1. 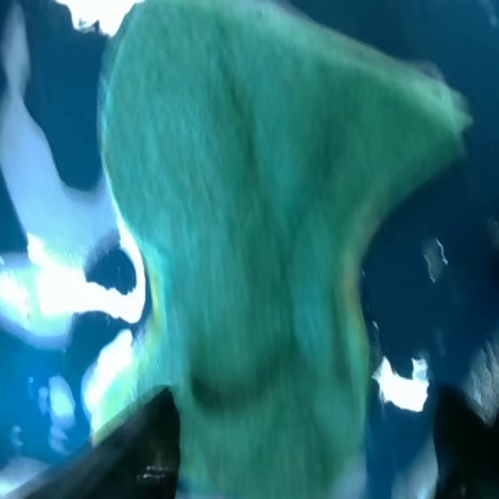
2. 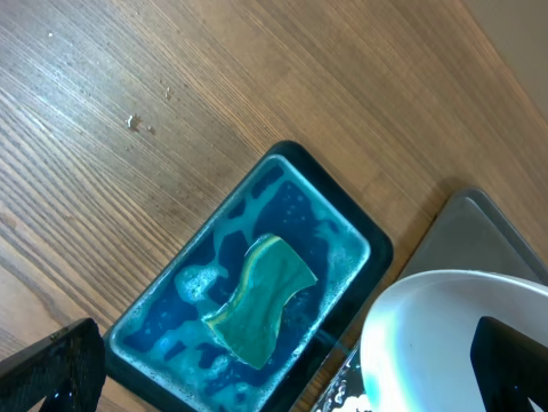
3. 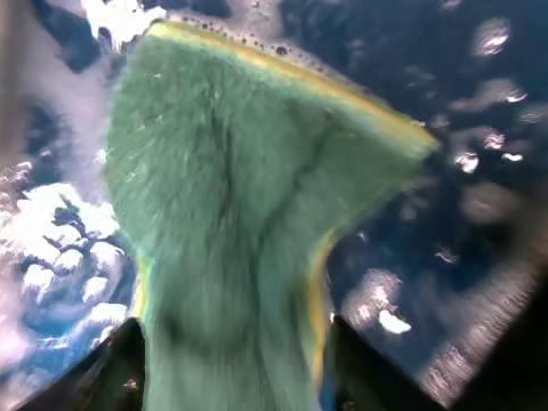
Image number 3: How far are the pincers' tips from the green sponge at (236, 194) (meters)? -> 0.038
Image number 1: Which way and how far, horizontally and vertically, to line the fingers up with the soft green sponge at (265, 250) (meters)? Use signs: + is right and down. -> (-0.009, -0.024)
